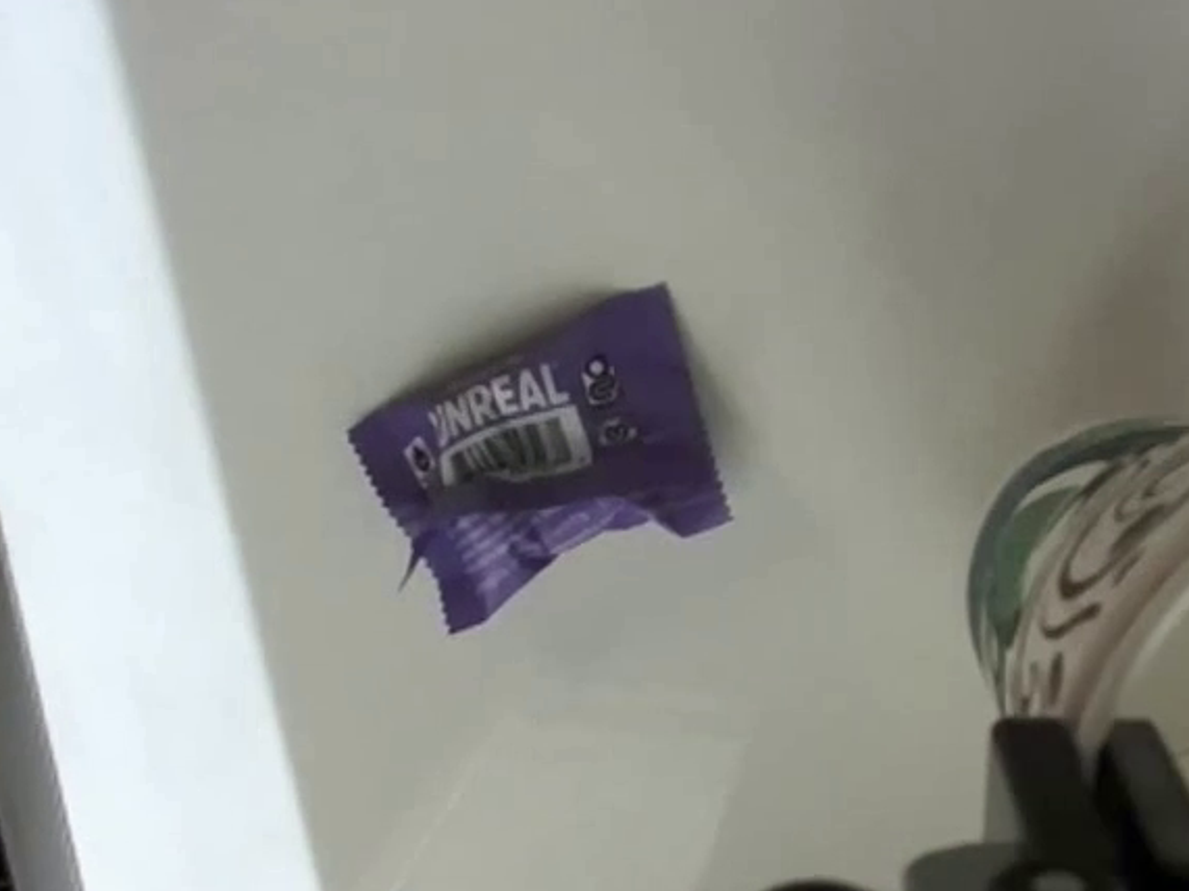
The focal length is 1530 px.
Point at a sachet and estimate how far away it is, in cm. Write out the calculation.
Location: (542, 452)
Opposite edges: (393, 521), (698, 396)
Apparent span = √((698 - 393)² + (521 - 396)²) = 330 px
Actual span ≈ 6.9 cm
Distance = focal length × actual span / apparent span = 1530 × 6.9 / 330 = 32.0 cm
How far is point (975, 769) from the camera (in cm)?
33.4
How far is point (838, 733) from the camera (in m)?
0.33
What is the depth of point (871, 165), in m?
0.28
